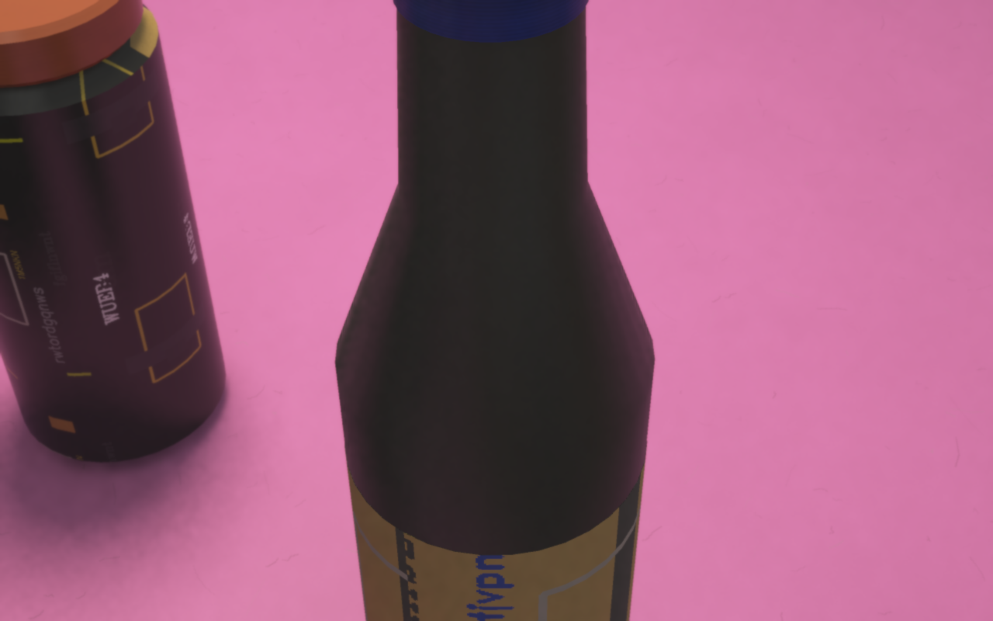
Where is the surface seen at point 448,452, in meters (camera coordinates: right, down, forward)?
(-0.008, 0.024, 0.236)

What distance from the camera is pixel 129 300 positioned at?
37.7 centimetres

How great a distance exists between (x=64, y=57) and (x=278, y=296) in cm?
16.2

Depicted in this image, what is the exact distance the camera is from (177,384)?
1.333 feet

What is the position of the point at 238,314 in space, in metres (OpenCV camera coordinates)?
(-0.088, 0.001, 0.470)

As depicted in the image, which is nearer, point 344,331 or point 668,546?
point 344,331

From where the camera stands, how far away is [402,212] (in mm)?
228

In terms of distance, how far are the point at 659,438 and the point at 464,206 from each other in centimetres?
22.5

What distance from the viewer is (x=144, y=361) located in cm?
39.2

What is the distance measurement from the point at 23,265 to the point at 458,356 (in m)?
0.18

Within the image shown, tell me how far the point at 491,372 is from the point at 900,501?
22.1 centimetres

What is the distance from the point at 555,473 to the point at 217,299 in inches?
10.28

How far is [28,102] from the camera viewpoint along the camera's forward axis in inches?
12.97

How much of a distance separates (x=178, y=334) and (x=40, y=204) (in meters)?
0.07

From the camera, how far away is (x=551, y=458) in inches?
9.34

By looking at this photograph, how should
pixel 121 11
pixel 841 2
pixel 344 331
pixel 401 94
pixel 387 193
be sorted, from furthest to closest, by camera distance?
pixel 841 2, pixel 387 193, pixel 121 11, pixel 344 331, pixel 401 94

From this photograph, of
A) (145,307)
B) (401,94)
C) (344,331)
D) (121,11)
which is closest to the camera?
(401,94)

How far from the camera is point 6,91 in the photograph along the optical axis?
32.9 cm

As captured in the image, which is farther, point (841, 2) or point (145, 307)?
point (841, 2)

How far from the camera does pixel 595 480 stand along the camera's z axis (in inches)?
9.73

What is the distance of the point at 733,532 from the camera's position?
40.0 centimetres

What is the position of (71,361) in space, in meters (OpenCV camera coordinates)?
(-0.119, 0.014, 0.384)

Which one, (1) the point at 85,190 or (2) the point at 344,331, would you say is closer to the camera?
(2) the point at 344,331
